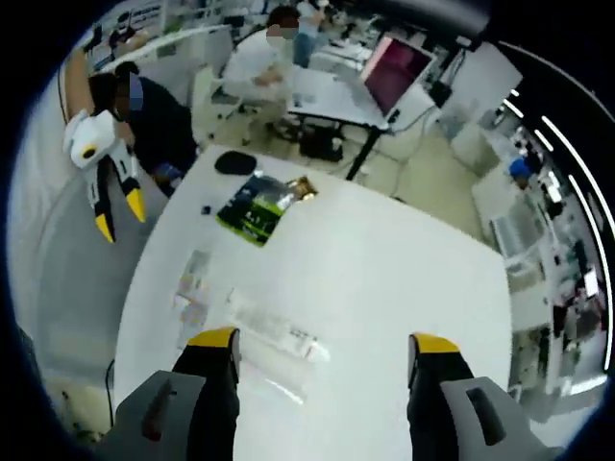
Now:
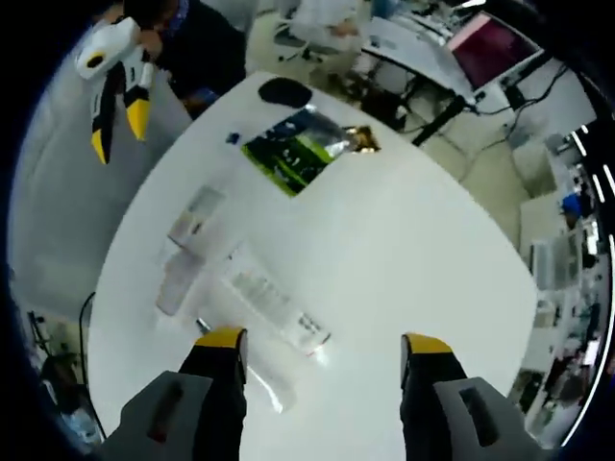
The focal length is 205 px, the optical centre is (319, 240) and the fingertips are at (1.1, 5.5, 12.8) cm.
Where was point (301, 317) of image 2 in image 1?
[297, 333]
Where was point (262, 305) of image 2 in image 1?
[262, 329]
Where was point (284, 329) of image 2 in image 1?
[286, 345]
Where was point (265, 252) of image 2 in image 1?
[253, 291]
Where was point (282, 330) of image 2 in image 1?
[284, 346]
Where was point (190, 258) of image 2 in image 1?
[198, 307]
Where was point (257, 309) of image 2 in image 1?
[259, 333]
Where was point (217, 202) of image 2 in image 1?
[209, 261]
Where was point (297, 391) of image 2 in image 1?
[306, 390]
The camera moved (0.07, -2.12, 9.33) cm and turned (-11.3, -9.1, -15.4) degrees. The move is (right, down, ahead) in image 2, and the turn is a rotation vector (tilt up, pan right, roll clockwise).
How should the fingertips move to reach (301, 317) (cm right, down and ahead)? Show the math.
Same point in image 1: (297, 333)
Lens distortion: too large to triangulate
Depth by eye ~ 22.2 cm
Right of the camera ~ -2.0 cm
Down from the camera ~ 8.8 cm
From the fingertips = (right, down, depth) - fingertips = (-2.0, 8.8, 22.2) - (1.1, 5.5, 12.8) = (-3.1, 3.3, 9.4) cm
Is that point where the fingertips would close? no
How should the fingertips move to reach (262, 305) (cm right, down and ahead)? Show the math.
Same point in image 1: (262, 329)
Lens distortion: too large to triangulate
Depth by eye ~ 22.0 cm
Right of the camera ~ -6.5 cm
Down from the camera ~ 7.5 cm
From the fingertips = (right, down, depth) - fingertips = (-6.5, 7.5, 22.0) - (1.1, 5.5, 12.8) = (-7.6, 2.0, 9.2) cm
Is that point where the fingertips would close? no
